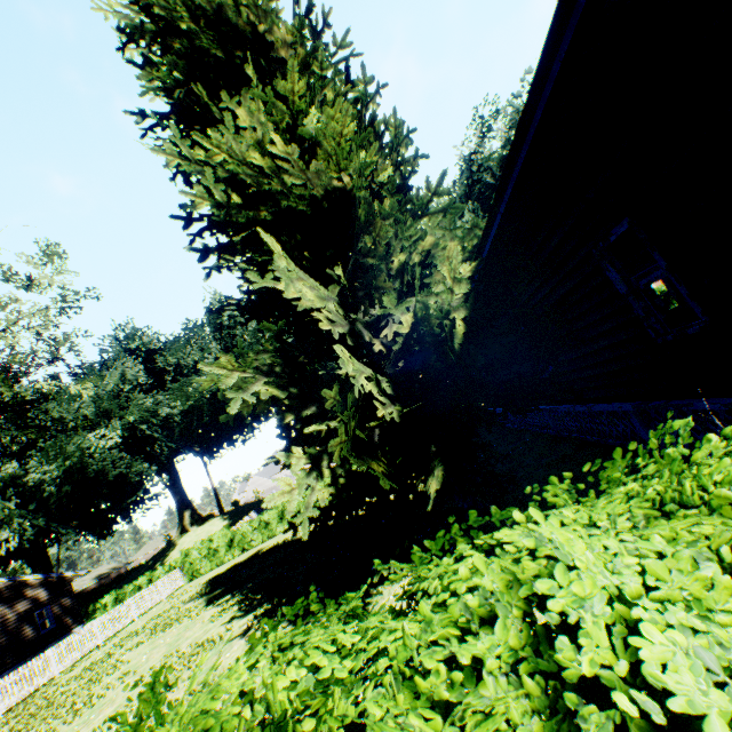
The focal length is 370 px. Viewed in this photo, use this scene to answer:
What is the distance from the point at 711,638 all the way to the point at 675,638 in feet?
0.30

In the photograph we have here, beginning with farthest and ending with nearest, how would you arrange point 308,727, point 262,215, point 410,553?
point 410,553
point 262,215
point 308,727

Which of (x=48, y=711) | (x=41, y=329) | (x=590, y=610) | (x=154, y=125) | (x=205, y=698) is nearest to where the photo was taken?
(x=590, y=610)

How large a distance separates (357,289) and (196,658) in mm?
10219

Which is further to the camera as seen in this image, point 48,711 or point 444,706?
point 48,711

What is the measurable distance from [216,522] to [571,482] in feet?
170

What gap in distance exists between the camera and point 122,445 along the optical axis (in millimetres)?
39000

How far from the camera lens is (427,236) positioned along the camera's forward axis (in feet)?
25.8

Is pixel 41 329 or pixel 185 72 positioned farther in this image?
pixel 41 329

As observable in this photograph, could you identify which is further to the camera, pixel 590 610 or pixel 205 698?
pixel 205 698

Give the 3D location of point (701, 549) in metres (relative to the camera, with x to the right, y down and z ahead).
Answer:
(1.03, 0.56, 1.12)

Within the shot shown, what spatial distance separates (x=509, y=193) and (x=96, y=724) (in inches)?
549

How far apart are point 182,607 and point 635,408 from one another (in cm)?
2149

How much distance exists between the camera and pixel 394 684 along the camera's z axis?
1.27 m

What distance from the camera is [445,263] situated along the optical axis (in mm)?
5734

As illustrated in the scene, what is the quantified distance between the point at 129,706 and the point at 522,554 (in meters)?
11.7

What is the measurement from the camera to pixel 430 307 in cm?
631

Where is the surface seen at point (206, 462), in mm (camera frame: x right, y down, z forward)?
(-24835, 15043, 56969)

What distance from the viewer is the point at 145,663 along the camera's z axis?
1163cm

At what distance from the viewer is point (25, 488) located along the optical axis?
35.1 metres

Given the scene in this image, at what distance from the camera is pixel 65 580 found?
2903 cm

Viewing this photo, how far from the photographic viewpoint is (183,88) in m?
9.27

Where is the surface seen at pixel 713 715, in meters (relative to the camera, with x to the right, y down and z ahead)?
(0.79, 0.79, 0.83)
